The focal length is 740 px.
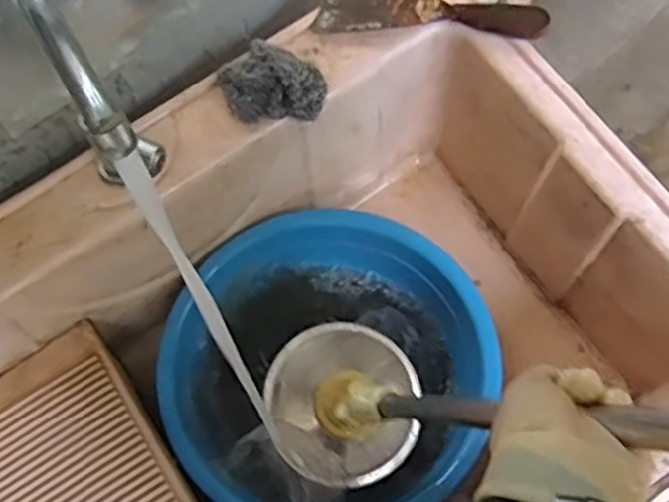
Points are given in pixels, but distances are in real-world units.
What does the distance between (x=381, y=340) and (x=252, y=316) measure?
0.570ft

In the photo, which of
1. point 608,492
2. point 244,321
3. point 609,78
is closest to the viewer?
point 608,492

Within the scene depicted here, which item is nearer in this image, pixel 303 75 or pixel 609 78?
pixel 303 75

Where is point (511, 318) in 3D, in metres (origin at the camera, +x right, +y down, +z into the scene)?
(0.211, 0.086, 0.909)

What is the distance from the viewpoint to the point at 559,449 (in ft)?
1.146

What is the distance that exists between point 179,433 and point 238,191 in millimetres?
256

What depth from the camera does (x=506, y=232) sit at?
90.6 cm

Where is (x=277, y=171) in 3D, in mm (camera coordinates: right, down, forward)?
(-61, -78, 797)

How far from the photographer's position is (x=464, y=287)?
79.1cm

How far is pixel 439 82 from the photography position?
846 millimetres

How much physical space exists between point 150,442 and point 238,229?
25.7 centimetres

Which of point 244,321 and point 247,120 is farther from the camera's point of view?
point 244,321

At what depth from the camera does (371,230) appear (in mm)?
818

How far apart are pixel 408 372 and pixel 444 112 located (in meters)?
0.305

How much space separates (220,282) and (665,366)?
1.539 ft

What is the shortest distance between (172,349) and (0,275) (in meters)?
0.190

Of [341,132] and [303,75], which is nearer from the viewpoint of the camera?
[303,75]

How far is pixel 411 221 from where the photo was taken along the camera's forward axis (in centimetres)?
97.5

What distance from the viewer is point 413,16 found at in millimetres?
777

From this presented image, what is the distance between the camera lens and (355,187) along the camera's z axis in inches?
37.65

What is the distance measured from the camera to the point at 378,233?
32.17 inches

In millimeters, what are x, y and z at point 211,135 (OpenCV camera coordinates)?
(-121, -107, 742)

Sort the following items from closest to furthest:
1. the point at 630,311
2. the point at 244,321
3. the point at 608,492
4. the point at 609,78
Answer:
the point at 608,492 → the point at 630,311 → the point at 244,321 → the point at 609,78
